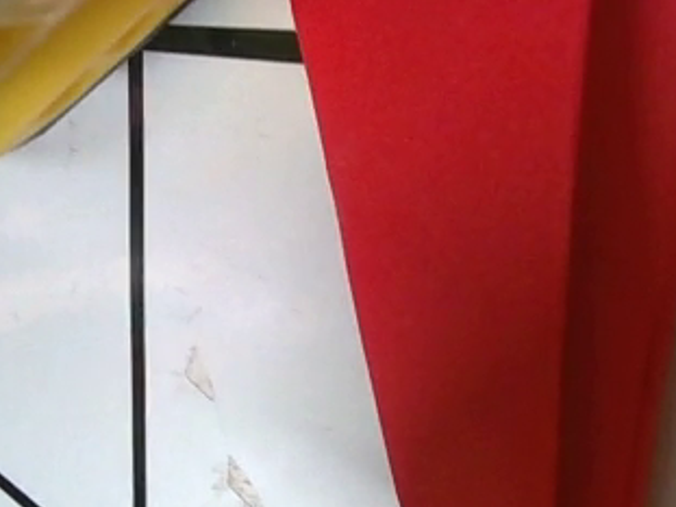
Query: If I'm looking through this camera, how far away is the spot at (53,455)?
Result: Somewhere near 16.9 cm.
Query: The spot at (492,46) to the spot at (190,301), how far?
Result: roughly 6.4 cm
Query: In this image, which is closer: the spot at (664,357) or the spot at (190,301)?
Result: I'd say the spot at (664,357).
